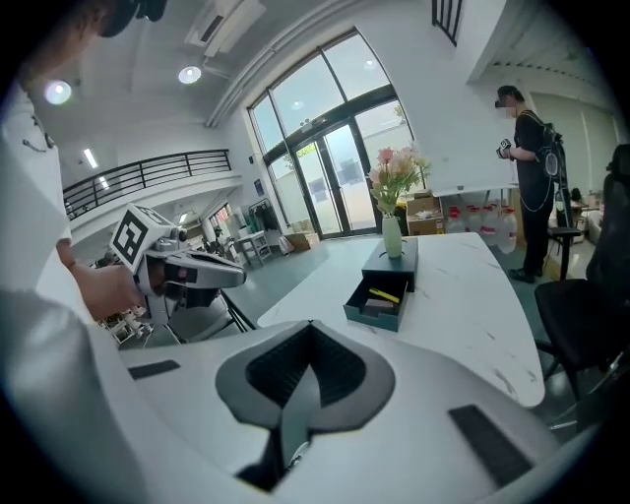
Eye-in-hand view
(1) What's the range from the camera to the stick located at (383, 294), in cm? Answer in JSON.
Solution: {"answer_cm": 37.8}
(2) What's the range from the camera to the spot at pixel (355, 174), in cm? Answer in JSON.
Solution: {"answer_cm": 285.9}
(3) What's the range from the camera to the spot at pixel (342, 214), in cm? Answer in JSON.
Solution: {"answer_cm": 337.3}
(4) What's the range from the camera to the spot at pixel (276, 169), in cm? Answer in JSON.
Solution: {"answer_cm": 375.1}
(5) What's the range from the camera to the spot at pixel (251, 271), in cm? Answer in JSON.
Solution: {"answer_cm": 334.8}
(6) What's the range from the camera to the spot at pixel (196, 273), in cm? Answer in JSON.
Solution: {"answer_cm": 15.7}
